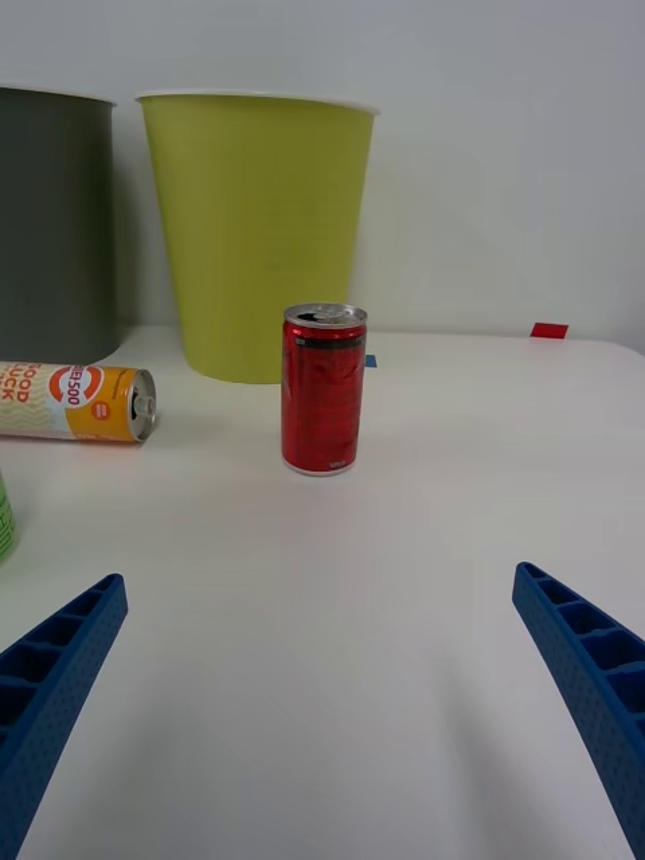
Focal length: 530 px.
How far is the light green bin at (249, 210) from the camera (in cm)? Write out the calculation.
Physical span ≈ 23.0 cm
Opposite edges: (231, 379), (258, 94)
Apparent span = √((258 − 231)² + (379 − 94)²) = 286 px
Depth = focal length × physical span / apparent span = 530 × 23.0 / 286 = 42.6 cm
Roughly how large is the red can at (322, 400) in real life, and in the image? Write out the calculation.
Physical span ≈ 11.2 cm
Opposite edges: (319, 475), (326, 304)
Apparent span = √((326 − 319)² + (475 − 304)²) = 171 px
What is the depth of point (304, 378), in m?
0.320
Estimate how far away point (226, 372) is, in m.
0.493
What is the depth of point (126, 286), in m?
0.620
